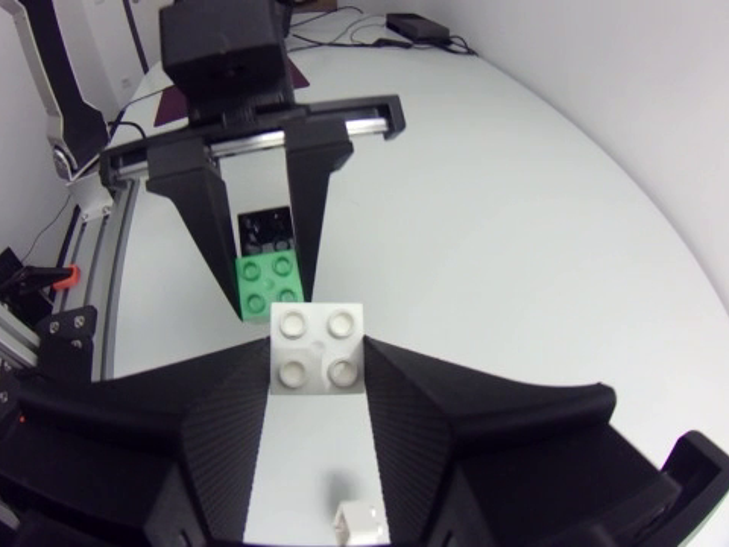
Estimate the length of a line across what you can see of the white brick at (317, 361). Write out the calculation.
Actual span ≈ 3.1 cm
Edge pixels: (317, 303), (317, 394)
Apparent span = 394 - 303 = 91 px
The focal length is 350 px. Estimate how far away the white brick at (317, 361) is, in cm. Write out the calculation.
Depth = focal length · actual span / apparent span = 350 · 3.1 / 91 = 11.9 cm
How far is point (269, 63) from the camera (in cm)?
11.7
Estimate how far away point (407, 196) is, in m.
0.439
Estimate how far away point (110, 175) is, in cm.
15.2
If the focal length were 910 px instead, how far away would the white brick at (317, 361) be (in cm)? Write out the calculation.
Depth = focal length · actual span / apparent span = 910 · 3.1 / 91 = 31.0 cm
